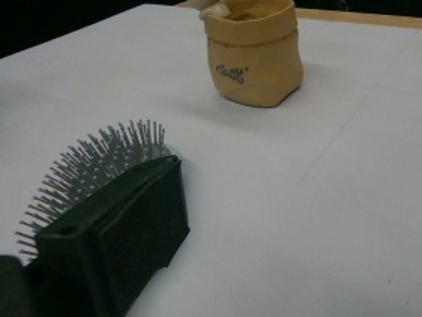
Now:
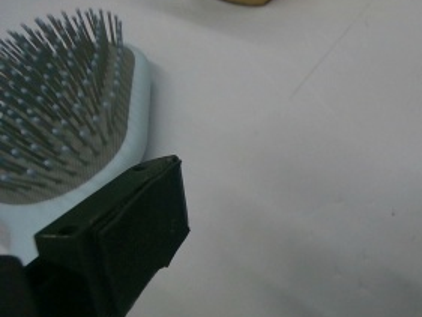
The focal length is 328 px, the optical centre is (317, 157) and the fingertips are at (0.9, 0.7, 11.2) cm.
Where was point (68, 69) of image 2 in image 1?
[114, 164]
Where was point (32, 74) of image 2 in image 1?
[88, 169]
